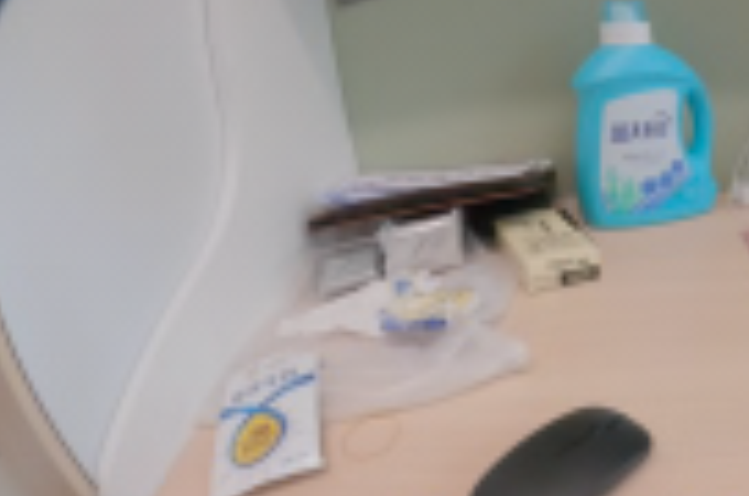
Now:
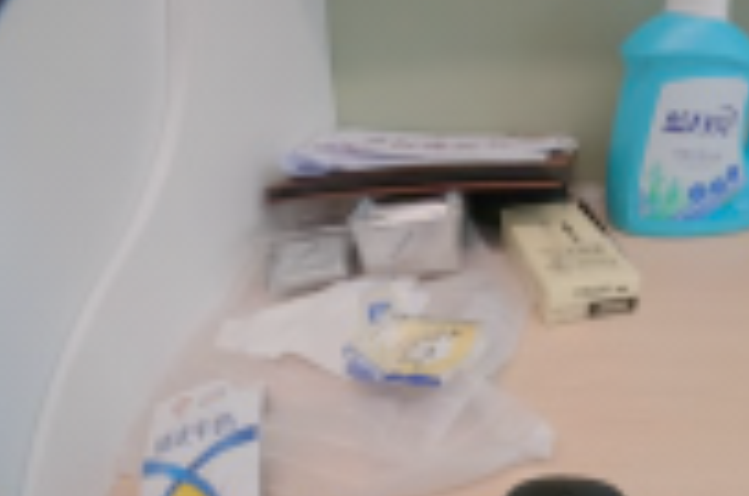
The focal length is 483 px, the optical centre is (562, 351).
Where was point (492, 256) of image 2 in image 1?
[489, 255]
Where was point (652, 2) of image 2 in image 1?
[591, 40]
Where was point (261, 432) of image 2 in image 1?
[318, 376]
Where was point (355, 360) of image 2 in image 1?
[386, 319]
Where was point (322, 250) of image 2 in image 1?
[357, 261]
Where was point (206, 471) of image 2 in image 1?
[275, 404]
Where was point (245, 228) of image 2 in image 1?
[294, 250]
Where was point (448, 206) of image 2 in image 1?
[452, 218]
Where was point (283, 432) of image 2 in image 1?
[334, 374]
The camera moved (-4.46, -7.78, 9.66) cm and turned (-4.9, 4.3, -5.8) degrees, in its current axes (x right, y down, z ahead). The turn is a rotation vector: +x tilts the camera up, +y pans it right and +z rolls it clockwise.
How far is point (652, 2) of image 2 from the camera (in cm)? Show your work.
Match in image 1: (591, 40)
Lens distortion: too large to triangulate
Estimated depth ~ 41.6 cm
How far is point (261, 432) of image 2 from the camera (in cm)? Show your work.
Match in image 1: (318, 376)
Lens distortion: too large to triangulate
Estimated depth ~ 24.1 cm
